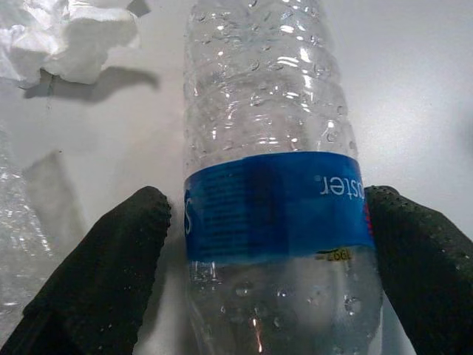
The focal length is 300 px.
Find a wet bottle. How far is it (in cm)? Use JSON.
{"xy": [273, 192], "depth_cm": 7.5}
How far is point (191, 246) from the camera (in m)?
0.084
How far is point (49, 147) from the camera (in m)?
0.131
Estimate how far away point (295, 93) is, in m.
0.085
